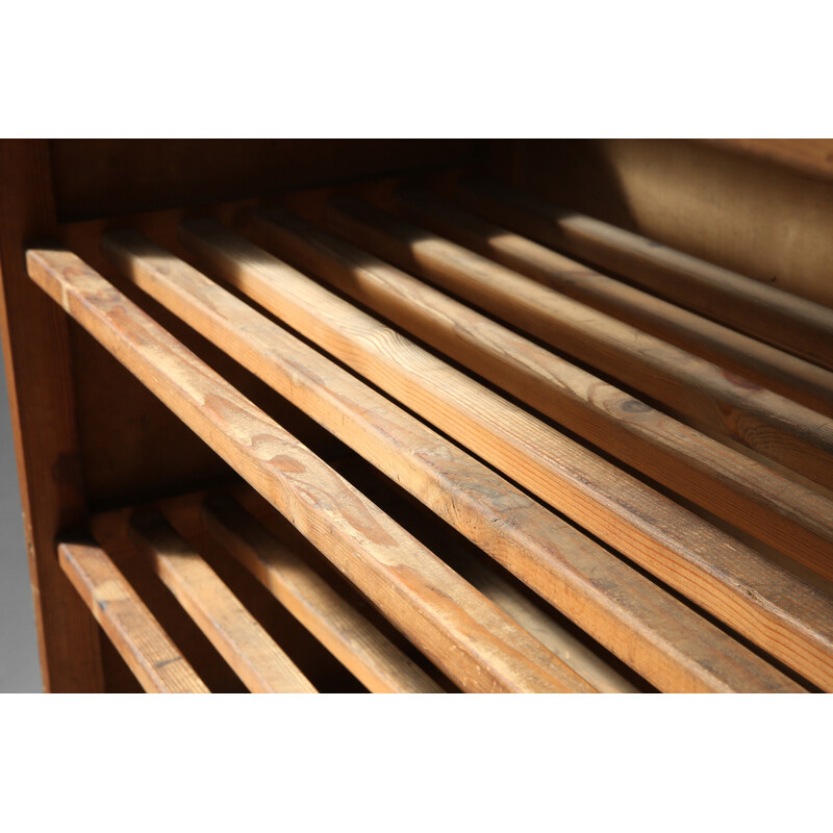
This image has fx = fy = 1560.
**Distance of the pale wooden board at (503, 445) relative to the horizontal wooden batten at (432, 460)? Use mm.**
55 millimeters

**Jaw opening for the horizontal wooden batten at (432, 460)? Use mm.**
37 millimeters

